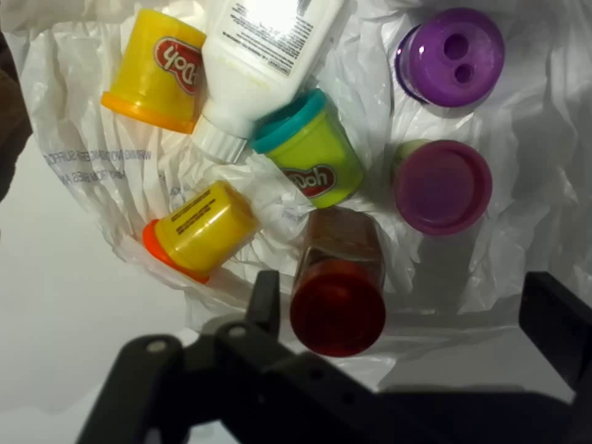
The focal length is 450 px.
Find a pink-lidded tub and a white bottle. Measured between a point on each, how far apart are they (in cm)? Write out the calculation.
Pink-lidded tub: at (442, 188), depth ≈ 24.5 cm
White bottle: at (257, 74), depth ≈ 24.2 cm
Gap across the image ≈ 11.7 cm
Depth gap = 24.5 - 24.2 = 0.3 cm
Straight-line distance = √(gap across the image² + depth gap²) = √(11.7² + 0.3²) = 11.7 cm
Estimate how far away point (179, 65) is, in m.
0.243
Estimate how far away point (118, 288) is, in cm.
33.3
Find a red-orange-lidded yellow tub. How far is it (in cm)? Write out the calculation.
Location: (214, 225)
Edge pixels: (165, 263), (238, 192)
Size in pixels = √((238 - 165)² + (263 - 192)²) = 102 px
Real size ≈ 6.0 cm
Depth = focal length × real size / size in pixels = 450 × 6.0 / 102 = 26.5 cm
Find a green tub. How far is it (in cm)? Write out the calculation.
Location: (324, 158)
Edge pixels: (281, 108), (340, 202)
Size in pixels = √((340 - 281)² + (202 - 108)²) = 111 px
Real size ≈ 6.3 cm
Depth = focal length × real size / size in pixels = 450 × 6.3 / 111 = 25.5 cm
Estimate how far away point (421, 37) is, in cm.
21.5
